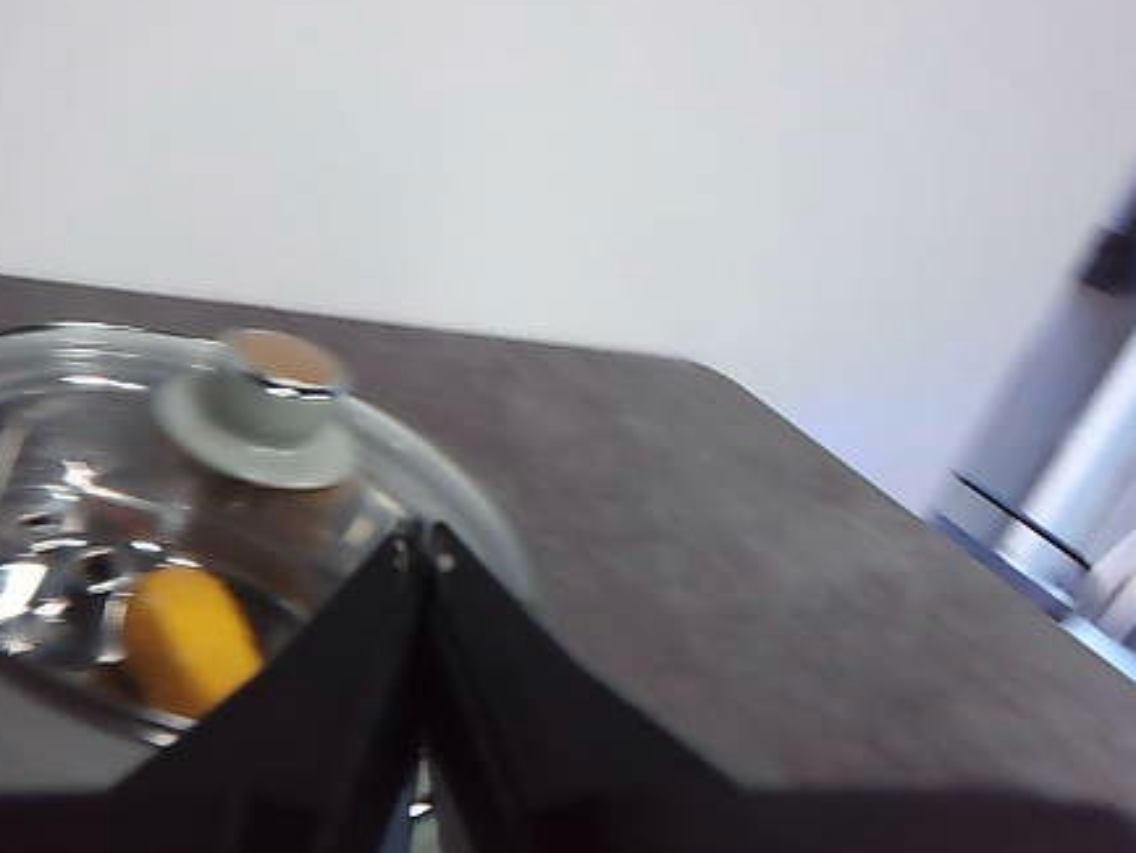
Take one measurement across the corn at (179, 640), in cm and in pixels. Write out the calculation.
True span ~ 4.6 cm
Opposite edges: (126, 670), (242, 607)
Span in the image = sqrt((242 - 126)**2 + (670 - 607)**2) = 132 px
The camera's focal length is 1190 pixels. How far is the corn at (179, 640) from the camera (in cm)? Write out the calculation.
Depth = focal length * true span / span in the image = 1190 * 4.6 / 132 = 41.5 cm
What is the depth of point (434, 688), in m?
0.107
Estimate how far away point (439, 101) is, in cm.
95.2
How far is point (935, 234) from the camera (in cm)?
137.9
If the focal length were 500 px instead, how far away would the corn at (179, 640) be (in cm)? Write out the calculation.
Depth = focal length * true span / span in the image = 500 * 4.6 / 132 = 17.4 cm
